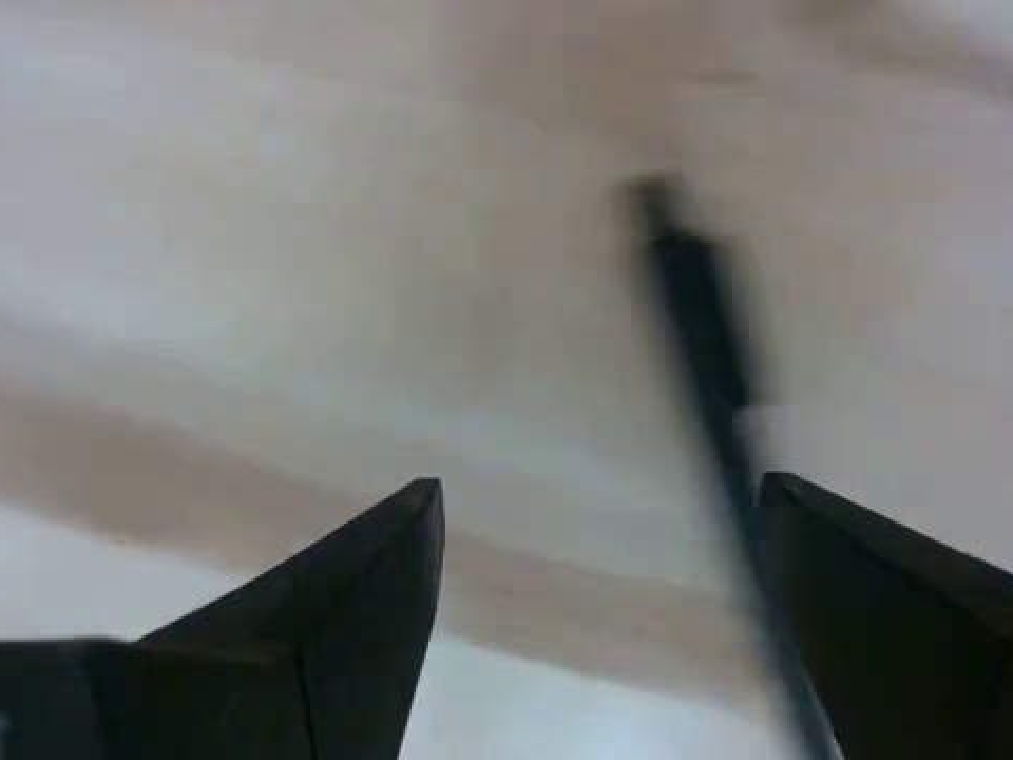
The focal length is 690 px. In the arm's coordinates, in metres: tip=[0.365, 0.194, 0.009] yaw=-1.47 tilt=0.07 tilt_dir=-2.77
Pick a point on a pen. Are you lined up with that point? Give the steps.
Pen: pixel (701, 362)
Going straight down, the gripper lands at: (591, 460)
Offset right in the image ≈ 0.017 m
Offset up in the image ≈ 0.020 m
Image right, in the arm's axes = (cos(yaw), sin(yaw)) = (cos(-1.47), sin(-1.47)) = (0.101, -0.995)
Image up, in the arm's axes = (-sin(yaw), cos(yaw)) = (0.995, 0.101)
Move = offset right * image right + offset up * image up = 0.017 * (0.101, -0.995) + 0.020 * (0.995, 0.101) = (0.022, -0.015) m
Goal = tip + move = (0.365, 0.194) + (0.022, -0.015) = (0.387, 0.179) m
Length of the move = sqrt(0.022^2 + (-0.015)^2) = 0.027 m
Lined up (within 0.02 m)? 0.027 >= 0.02, so no
